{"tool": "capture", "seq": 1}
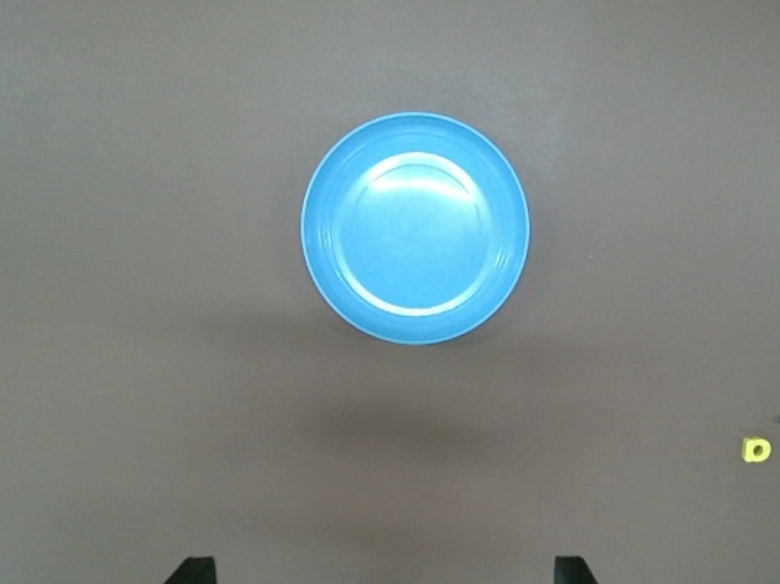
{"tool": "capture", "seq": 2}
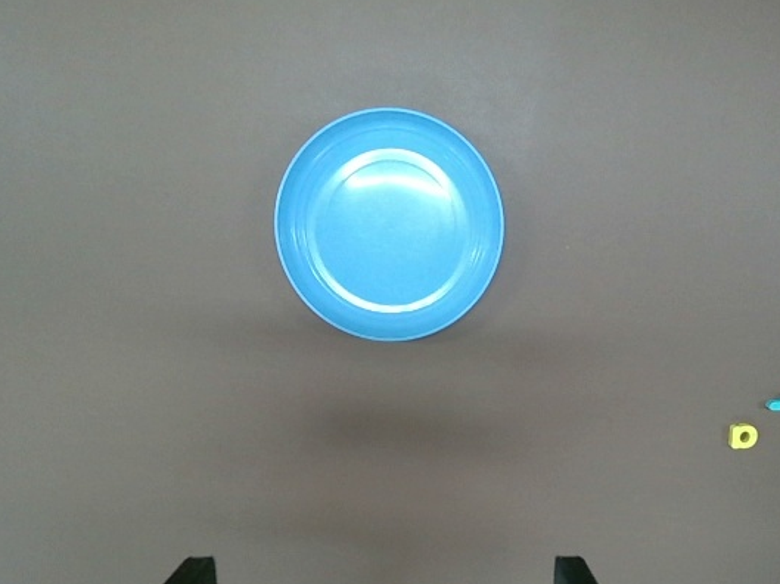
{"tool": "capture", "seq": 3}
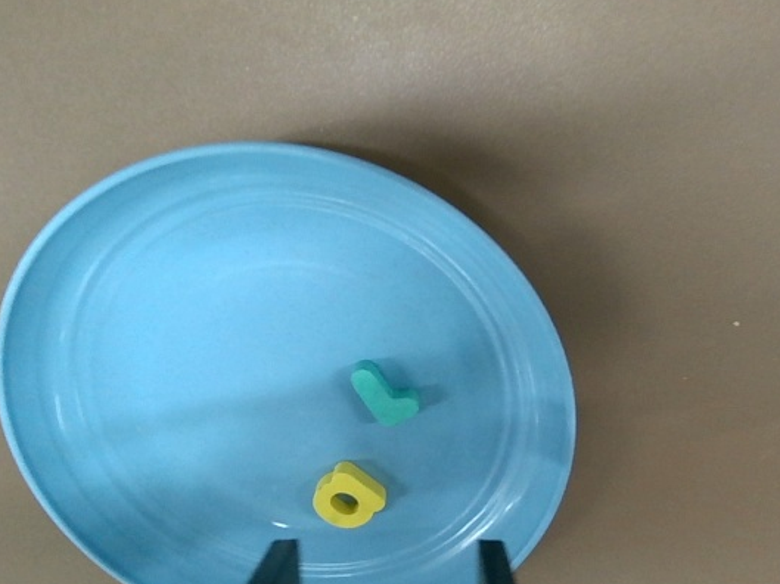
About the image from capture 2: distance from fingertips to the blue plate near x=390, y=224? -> 0.390 meters away.
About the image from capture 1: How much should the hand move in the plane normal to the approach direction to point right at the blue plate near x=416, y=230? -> Jog 0.004 meters right and 0.141 meters up.
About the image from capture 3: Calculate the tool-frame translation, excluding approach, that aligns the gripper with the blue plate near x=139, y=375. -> 0.094 meters left and 0.050 meters up in the gripper frame.
